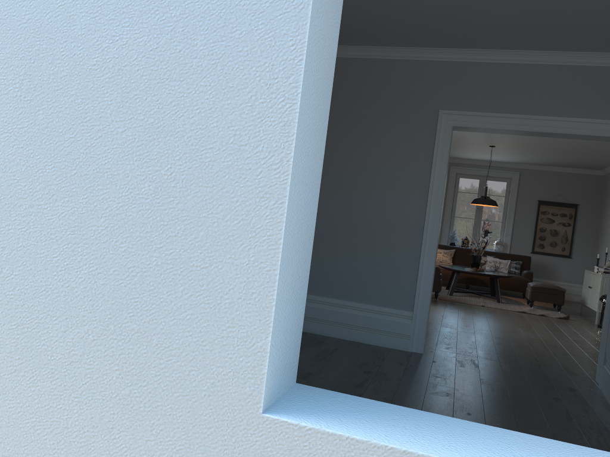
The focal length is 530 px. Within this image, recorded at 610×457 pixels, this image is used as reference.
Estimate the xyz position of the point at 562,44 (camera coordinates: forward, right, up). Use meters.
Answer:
(4.26, 2.08, 1.46)

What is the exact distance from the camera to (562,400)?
3.87 metres

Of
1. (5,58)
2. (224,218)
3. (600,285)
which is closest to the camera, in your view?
(224,218)

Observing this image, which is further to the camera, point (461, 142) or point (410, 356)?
point (461, 142)

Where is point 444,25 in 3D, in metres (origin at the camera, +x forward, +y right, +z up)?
(4.18, 1.10, 1.58)

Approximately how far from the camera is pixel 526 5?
3641 mm

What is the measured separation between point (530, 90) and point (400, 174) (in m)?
1.31

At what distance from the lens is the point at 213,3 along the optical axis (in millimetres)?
973

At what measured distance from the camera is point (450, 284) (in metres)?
10.0

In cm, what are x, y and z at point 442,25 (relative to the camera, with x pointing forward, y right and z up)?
(419, 109, 158)

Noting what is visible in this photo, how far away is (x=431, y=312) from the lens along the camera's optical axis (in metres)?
7.22

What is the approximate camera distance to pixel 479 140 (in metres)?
9.10

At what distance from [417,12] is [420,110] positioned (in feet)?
3.37

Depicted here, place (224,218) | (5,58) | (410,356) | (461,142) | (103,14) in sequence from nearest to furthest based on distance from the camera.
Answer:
(224,218)
(103,14)
(5,58)
(410,356)
(461,142)

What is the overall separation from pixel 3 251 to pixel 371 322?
13.3 feet

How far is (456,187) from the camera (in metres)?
11.7

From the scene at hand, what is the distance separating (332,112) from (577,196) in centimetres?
802

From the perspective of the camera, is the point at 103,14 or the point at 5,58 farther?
the point at 5,58

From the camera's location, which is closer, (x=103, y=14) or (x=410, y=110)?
(x=103, y=14)

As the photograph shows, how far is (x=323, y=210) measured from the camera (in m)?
5.07

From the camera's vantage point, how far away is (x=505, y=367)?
4639mm

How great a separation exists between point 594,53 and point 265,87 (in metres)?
4.37

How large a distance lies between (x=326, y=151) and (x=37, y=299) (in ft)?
13.6
